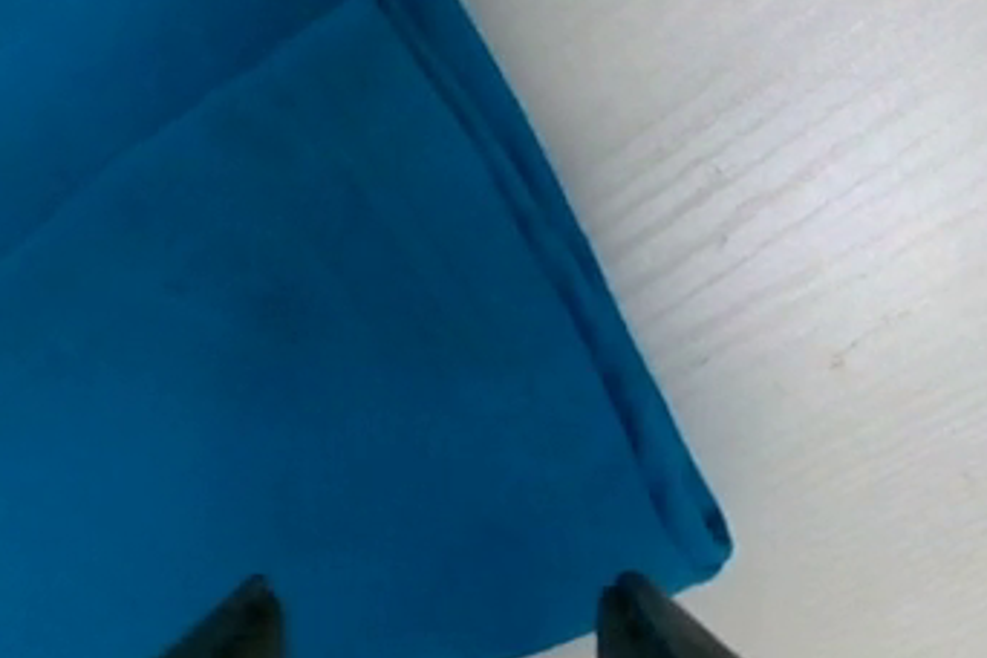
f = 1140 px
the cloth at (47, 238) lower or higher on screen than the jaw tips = Higher
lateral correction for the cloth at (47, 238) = Left
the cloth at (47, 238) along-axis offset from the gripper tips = 5.6 centimetres
